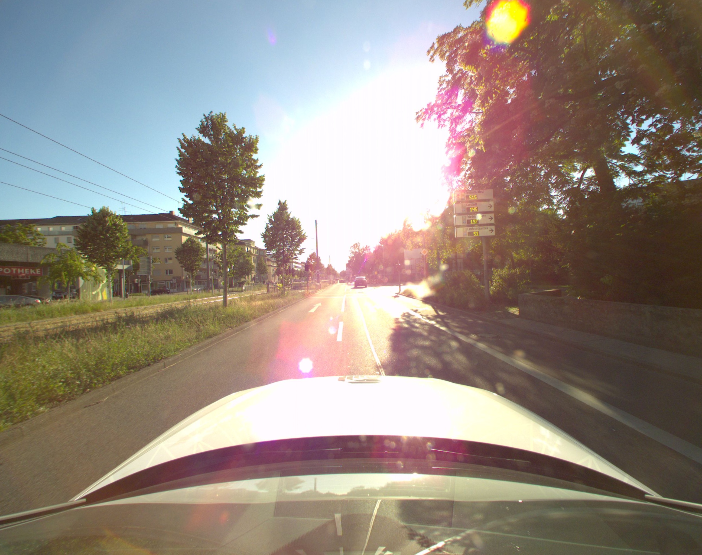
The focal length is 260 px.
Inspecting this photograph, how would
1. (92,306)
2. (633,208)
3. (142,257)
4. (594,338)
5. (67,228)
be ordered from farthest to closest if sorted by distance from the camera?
(67,228)
(142,257)
(92,306)
(633,208)
(594,338)

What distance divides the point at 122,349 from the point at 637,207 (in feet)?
42.7

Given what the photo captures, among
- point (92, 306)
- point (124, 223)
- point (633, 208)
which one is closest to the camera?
point (633, 208)

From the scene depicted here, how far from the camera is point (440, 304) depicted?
556 inches

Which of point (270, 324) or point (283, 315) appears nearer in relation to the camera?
point (270, 324)

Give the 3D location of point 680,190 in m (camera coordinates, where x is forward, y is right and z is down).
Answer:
(7.39, 9.14, -2.37)

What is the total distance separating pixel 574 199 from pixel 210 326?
1652cm

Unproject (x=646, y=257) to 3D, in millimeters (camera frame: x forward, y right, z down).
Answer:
(5876, 6504, -417)

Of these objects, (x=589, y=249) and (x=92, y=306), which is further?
(x=92, y=306)

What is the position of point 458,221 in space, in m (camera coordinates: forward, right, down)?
(12.31, 4.79, -2.50)

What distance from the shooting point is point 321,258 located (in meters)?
47.7

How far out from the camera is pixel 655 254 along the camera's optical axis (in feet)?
18.7

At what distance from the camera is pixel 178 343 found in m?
5.70

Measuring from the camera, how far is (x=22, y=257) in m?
28.7

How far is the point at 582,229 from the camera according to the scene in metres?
7.64

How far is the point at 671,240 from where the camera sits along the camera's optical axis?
18.1 ft

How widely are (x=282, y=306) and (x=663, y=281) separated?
13.2 metres

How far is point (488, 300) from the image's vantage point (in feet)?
36.1

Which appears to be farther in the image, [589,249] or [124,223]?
[124,223]

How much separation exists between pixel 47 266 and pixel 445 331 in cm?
4781

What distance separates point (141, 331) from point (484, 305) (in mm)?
11608

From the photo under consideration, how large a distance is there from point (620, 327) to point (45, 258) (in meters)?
43.6

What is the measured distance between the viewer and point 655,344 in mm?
4893
